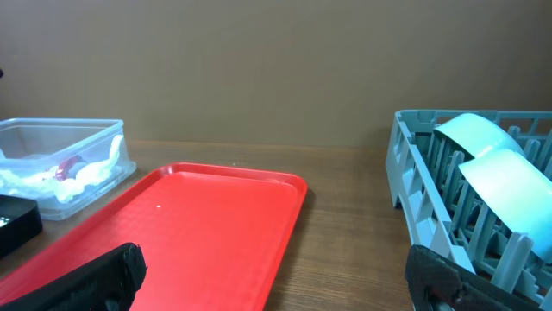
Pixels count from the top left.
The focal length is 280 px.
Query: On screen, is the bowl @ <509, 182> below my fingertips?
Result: No
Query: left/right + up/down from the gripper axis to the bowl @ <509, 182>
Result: Right 0.216 metres, down 0.058 metres
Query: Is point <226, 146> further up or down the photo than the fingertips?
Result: Up
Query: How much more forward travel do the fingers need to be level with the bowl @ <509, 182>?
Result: 0.151 metres
